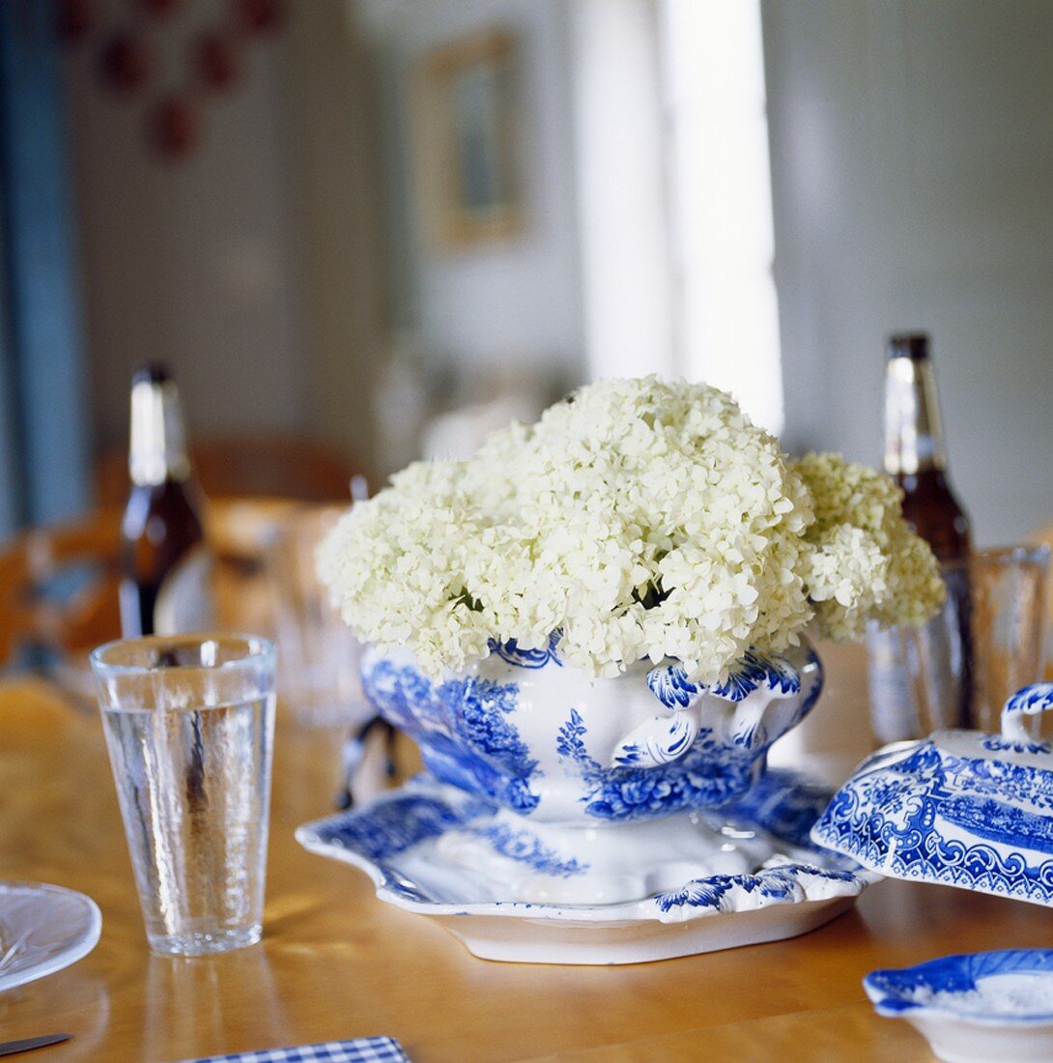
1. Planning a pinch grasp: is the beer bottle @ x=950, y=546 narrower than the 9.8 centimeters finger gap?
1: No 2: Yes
2: Yes
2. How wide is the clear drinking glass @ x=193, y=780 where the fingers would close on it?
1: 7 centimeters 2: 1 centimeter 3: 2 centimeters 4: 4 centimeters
1: 7 centimeters
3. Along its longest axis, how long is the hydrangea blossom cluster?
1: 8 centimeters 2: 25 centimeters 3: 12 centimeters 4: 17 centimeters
2: 25 centimeters
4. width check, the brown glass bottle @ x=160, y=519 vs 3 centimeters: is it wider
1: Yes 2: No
1: Yes
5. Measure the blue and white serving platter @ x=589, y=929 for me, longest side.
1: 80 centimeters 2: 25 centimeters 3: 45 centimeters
2: 25 centimeters
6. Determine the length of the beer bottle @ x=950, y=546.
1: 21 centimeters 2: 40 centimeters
1: 21 centimeters
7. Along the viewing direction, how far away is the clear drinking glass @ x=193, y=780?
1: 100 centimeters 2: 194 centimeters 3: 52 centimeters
1: 100 centimeters
